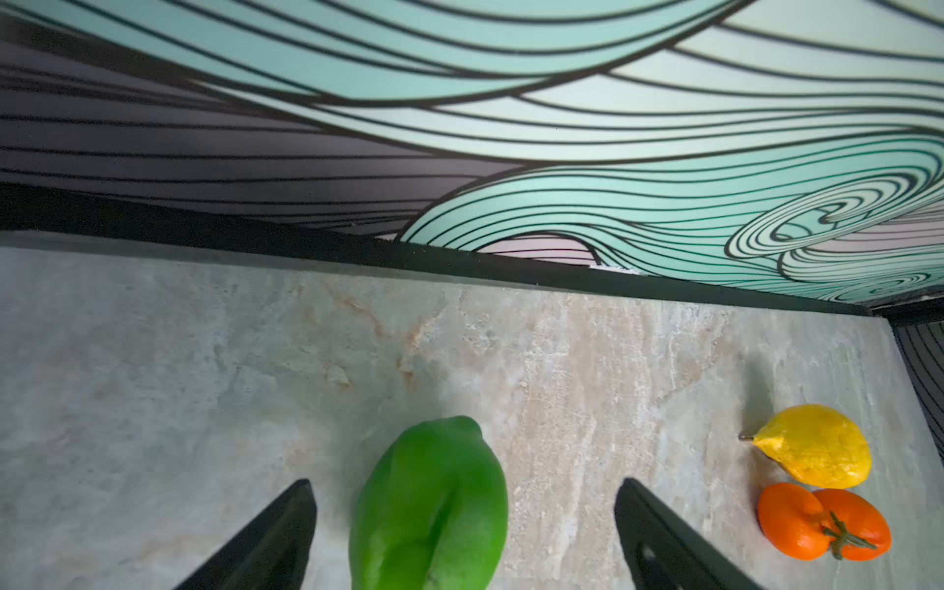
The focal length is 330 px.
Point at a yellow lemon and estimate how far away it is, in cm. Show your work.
Position in the image: (811, 439)
Opposite edges: (792, 475), (841, 414)
Apparent size = sqrt((841 - 792)^2 + (475 - 414)^2) = 78 px
Real size ≈ 5.2 cm
Depth = focal length * real size / apparent size = 330 * 5.2 / 78 = 22.0 cm
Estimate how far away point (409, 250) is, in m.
0.188
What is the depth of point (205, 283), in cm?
13.2
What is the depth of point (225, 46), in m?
0.090
